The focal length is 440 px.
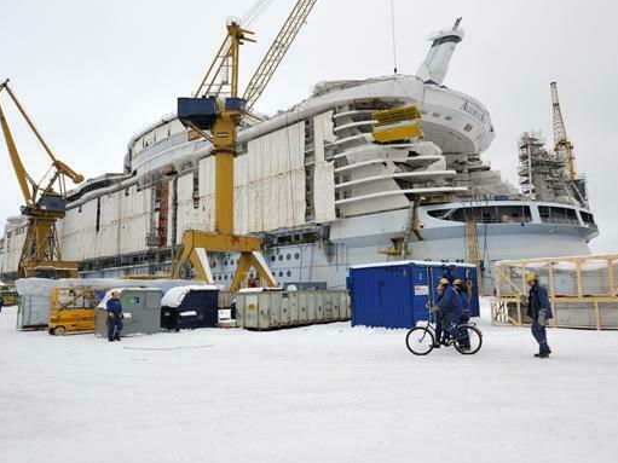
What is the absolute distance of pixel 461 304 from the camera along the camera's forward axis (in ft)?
32.2

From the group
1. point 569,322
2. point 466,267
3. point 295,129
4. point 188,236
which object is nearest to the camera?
point 569,322

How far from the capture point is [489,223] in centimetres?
3377

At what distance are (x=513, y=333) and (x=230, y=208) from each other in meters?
23.5

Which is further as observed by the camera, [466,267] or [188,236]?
[188,236]

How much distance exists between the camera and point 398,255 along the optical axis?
119ft

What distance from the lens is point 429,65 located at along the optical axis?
45.4 metres

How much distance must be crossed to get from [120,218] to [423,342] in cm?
7323

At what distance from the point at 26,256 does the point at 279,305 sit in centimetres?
6499

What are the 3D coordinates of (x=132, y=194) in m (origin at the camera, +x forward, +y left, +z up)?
(73.60, 29.18, 6.20)

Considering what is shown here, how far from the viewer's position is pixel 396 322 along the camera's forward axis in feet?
52.4

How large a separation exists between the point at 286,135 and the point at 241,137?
9.80m

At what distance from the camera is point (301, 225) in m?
44.2

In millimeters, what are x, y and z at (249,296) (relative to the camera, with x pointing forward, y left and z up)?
(18095, 2432, -2693)

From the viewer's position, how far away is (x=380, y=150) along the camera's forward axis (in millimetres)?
37922

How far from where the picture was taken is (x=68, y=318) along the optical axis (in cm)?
1819

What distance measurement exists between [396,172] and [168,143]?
42574mm

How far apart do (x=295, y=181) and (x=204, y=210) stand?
1604 centimetres

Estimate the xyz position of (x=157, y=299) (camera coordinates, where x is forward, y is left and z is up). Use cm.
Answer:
(1728, 589, -264)

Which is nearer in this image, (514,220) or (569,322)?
(569,322)

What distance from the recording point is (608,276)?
1416 cm

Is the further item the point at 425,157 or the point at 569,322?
the point at 425,157

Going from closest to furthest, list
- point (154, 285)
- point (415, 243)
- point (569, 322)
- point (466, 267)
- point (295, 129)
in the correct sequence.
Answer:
point (569, 322)
point (466, 267)
point (154, 285)
point (415, 243)
point (295, 129)
